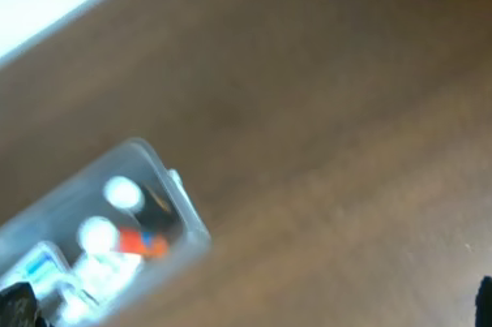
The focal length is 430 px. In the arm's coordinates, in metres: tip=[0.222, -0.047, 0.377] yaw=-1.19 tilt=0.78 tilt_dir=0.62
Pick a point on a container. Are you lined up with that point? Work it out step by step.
Container: at (86, 284)
Going straight down, the gripper lands at: (322, 296)
Gap right in the image ≈ -0.263 m
Gap up in the image ≈ 0.010 m
Image right, in the arm's axes = (cos(yaw), sin(yaw)) = (cos(-1.19), sin(-1.19)) = (0.372, -0.928)
Image up, in the arm's axes = (-sin(yaw), cos(yaw)) = (0.928, 0.372)
Move = gap right · image right + gap up · image up = -0.263 · (0.372, -0.928) + 0.010 · (0.928, 0.372) = (-0.089, 0.248) m
New position = tip + move = (0.222, -0.047) + (-0.089, 0.248) = (0.133, 0.201) m
Distance to move = √((-0.089)² + 0.248²) = 0.263 m
Lined up (within 0.02 m)? 0.263 ≥ 0.02, so no
